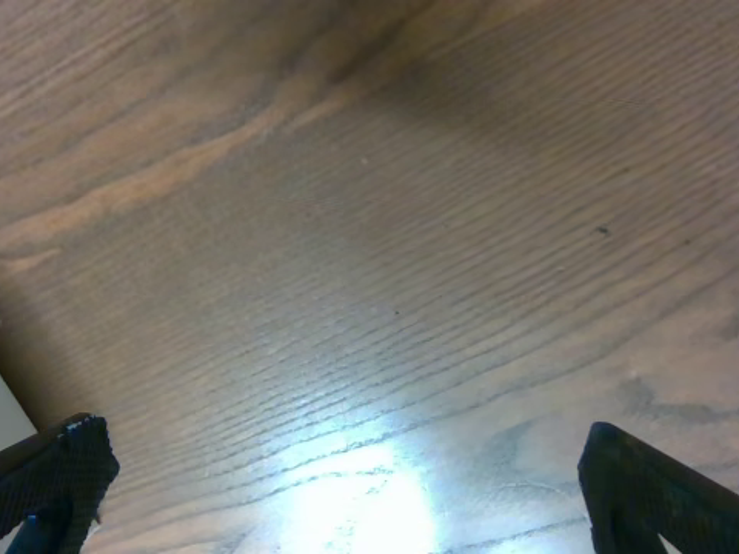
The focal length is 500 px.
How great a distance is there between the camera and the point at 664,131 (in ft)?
0.777

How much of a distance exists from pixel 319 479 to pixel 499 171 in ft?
0.593

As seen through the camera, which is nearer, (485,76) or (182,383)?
(485,76)

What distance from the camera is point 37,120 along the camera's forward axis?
0.824ft

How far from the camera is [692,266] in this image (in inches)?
9.51

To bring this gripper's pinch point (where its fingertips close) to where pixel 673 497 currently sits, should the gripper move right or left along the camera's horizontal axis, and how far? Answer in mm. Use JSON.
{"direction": "right", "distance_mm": 49}

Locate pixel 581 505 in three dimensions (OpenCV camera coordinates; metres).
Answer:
(0.105, 0.114, 0.255)

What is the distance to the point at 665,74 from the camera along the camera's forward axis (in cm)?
23.4

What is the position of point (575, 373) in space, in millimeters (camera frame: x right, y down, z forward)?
(100, 47, 249)

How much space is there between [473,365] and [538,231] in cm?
7.2

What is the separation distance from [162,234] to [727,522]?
0.249 m

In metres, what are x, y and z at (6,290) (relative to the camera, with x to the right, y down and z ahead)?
(-0.200, 0.007, 0.261)

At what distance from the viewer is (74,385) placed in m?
0.264

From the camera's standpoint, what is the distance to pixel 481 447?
255mm

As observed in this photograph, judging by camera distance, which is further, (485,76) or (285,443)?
(285,443)

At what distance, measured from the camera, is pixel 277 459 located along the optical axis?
0.262 metres

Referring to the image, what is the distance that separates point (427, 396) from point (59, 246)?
210mm

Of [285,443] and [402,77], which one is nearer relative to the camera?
[402,77]

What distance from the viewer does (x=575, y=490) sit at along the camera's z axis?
0.834ft

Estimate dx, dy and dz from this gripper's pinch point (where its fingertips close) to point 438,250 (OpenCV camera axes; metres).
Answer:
(0.039, -0.048, 0.152)

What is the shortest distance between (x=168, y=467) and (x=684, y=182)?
29.6cm

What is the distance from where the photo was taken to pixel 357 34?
239 mm

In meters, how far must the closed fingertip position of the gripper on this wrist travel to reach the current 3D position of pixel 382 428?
0.168

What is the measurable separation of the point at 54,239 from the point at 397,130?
190mm

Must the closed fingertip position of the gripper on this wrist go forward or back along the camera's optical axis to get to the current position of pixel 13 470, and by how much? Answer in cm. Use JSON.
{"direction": "back", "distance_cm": 2.4}
